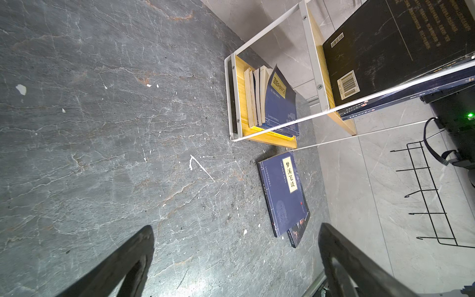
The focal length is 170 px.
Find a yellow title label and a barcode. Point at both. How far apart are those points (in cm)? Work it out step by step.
Yellow title label: pixel (287, 162), depth ≈ 48.8 cm
Barcode: pixel (348, 88), depth ≈ 28.1 cm
Gap across the image ≈ 14.8 cm
Depth gap = 48.8 - 28.1 = 20.7 cm
Distance = √(gap across the image² + depth gap²) = √(14.8² + 20.7²) = 25.4 cm
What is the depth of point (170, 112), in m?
0.287
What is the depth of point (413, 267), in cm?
63.2
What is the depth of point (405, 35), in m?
0.224
